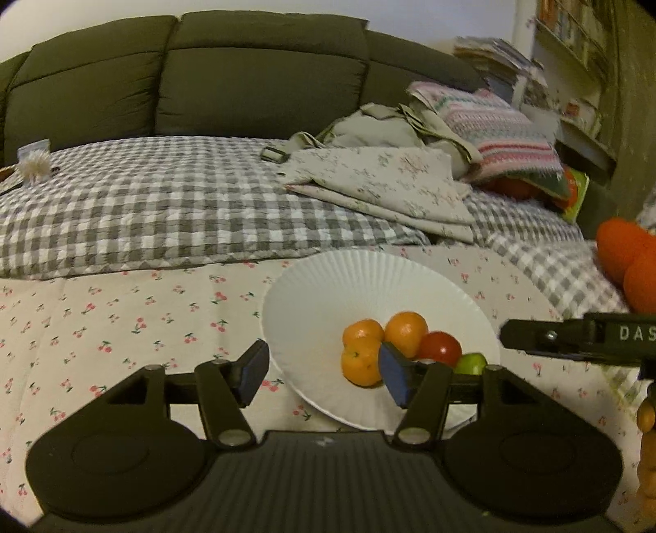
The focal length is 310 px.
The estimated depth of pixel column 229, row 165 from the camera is 19.1 inches.
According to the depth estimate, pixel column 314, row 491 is 1.8 inches from the camera.
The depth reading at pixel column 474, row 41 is 33.6 inches.
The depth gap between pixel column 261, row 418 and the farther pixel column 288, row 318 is 2.0 inches.
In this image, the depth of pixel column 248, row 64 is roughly 26.7 inches.
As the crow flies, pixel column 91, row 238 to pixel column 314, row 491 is 15.1 inches.
